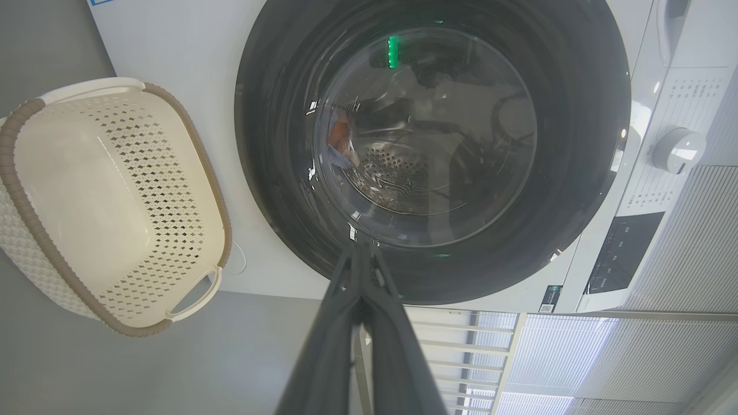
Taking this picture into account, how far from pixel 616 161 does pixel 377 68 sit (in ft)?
0.954

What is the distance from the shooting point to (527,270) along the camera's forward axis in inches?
15.06

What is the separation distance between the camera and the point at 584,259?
0.397 meters

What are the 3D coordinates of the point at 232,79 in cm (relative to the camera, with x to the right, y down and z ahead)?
(-18.1, -15.9, 36.6)

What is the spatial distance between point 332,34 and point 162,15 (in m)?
0.226

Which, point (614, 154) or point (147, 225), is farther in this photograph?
point (147, 225)

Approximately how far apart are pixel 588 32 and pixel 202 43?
1.437 feet

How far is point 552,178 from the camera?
0.340 meters

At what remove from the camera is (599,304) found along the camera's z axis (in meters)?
0.436

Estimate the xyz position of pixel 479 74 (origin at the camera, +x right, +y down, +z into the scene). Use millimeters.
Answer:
(134, -154, 339)

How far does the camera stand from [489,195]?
1.272 feet

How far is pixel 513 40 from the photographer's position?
302 millimetres

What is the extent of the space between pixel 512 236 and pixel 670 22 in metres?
0.274

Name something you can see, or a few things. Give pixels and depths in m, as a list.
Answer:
- door (576, 144): 0.310 m
- white dial (677, 151): 0.288 m

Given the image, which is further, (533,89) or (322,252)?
(322,252)

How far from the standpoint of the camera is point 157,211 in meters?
0.447

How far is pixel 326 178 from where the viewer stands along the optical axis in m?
0.427
